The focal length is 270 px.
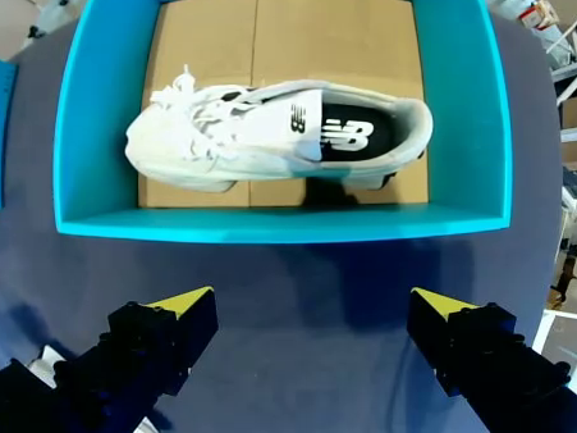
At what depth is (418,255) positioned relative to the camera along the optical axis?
30.4 cm

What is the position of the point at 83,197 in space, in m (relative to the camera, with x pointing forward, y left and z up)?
(0.197, 0.191, 0.012)

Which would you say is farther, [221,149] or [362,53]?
[362,53]

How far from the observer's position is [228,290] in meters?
0.314

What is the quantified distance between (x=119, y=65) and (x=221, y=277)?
0.274m

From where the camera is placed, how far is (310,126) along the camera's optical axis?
0.573 ft

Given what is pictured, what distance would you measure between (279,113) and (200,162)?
78mm

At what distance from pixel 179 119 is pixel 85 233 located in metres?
0.121

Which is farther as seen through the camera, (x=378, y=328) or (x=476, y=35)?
(x=378, y=328)

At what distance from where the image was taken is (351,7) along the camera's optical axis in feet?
0.856

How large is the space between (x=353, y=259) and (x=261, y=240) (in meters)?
0.173

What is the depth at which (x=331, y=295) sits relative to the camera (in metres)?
0.312

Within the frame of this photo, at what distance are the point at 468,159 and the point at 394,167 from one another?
0.304 feet

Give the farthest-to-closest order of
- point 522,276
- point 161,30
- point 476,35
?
point 522,276
point 161,30
point 476,35

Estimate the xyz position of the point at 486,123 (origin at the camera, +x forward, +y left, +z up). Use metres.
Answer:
(0.173, -0.167, 0.076)

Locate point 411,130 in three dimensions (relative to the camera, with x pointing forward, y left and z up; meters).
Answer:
(0.183, -0.094, 0.065)

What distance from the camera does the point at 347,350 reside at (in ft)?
1.060

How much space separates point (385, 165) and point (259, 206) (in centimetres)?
15.4

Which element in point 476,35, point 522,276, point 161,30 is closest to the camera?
point 476,35

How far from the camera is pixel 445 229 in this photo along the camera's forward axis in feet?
0.529

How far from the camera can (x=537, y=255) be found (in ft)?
0.994

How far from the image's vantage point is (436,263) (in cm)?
30.5

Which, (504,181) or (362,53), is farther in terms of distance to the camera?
(362,53)
